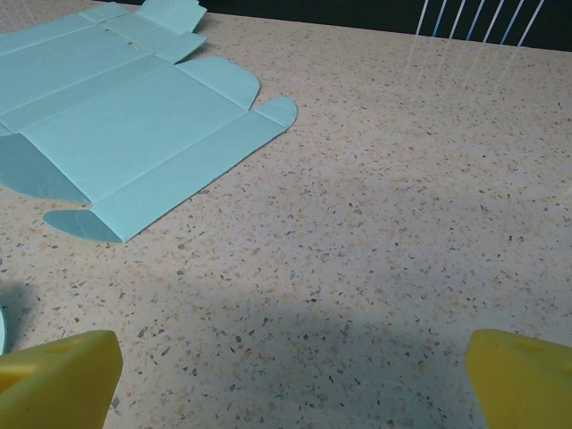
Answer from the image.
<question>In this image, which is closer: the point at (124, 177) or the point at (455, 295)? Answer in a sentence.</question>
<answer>Of the point at (455, 295) and the point at (124, 177), the one nearer the lens is the point at (455, 295).</answer>
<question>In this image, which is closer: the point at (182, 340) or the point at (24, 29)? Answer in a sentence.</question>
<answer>Of the point at (24, 29) and the point at (182, 340), the one nearer the lens is the point at (182, 340).</answer>
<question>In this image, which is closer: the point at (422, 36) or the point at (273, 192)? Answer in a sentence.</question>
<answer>Of the point at (273, 192) and the point at (422, 36), the one nearer the lens is the point at (273, 192).</answer>
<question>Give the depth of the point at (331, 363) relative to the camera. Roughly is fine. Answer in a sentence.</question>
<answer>The point at (331, 363) appears at a camera distance of 6 inches.</answer>
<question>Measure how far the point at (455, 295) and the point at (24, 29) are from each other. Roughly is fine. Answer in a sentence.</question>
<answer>distance from the point at (455, 295) to the point at (24, 29) is roughly 19 inches</answer>
